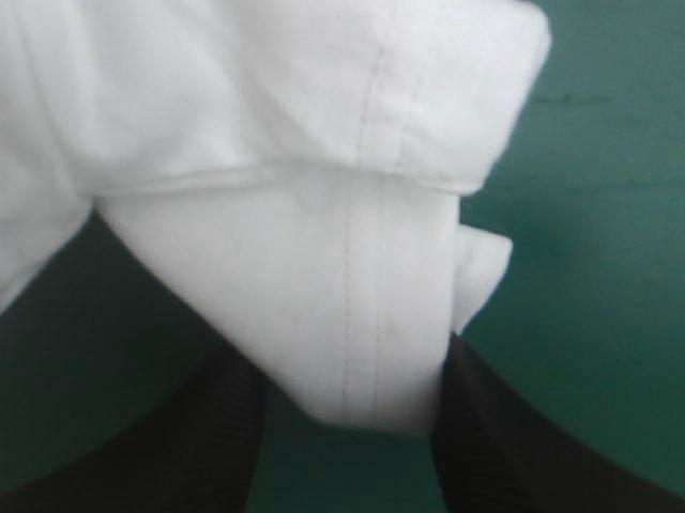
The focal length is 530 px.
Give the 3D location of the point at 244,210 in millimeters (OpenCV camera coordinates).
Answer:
(-17, -4, 93)

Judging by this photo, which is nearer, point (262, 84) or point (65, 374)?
point (262, 84)

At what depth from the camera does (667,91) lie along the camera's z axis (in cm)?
10.2

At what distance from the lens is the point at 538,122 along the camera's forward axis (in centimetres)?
10.4

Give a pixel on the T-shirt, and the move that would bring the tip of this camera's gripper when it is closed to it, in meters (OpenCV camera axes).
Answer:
[343, 300], offset (-0.001, -0.019, -0.024)

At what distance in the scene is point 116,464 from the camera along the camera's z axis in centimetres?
6.9

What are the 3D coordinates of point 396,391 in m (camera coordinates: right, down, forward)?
(0.011, 0.032, 0.106)

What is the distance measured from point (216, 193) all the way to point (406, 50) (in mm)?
40

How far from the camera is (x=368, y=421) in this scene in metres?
0.108

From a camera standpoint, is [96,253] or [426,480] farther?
[426,480]

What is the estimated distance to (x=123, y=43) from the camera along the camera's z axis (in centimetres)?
7.6

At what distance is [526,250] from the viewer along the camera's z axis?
0.114 meters

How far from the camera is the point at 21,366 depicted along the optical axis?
12.5 centimetres

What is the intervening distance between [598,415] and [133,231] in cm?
11.5

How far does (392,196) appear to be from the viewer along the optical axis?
9.4 centimetres

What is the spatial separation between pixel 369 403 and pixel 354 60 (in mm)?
66

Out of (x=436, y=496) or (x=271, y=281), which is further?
(x=436, y=496)

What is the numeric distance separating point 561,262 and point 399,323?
0.132ft
